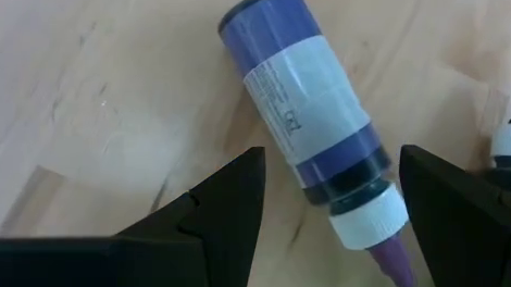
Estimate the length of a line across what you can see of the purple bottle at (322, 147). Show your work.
Real size ≈ 3.2 cm
Opposite edges: (290, 165), (370, 121)
Size in pixels = sqrt((370 - 290)^2 + (165 - 121)^2) = 91 px
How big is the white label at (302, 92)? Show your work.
Real size ≈ 3.6 cm
Opposite edges: (280, 52), (331, 145)
Size in pixels = sqrt((331 - 280)^2 + (145 - 52)^2) = 106 px
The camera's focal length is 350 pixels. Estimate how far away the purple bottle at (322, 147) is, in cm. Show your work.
Depth = focal length * real size / size in pixels = 350 * 3.2 / 91 = 12.3 cm
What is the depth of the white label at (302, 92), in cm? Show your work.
Depth = focal length * real size / size in pixels = 350 * 3.6 / 106 = 11.9 cm
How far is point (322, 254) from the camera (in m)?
0.144
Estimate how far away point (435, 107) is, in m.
0.166
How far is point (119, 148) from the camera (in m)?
0.136
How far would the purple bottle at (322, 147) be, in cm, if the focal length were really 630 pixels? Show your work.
Depth = focal length * real size / size in pixels = 630 * 3.2 / 91 = 22.2 cm
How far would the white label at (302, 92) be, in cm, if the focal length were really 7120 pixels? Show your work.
Depth = focal length * real size / size in pixels = 7120 * 3.6 / 106 = 241.8 cm
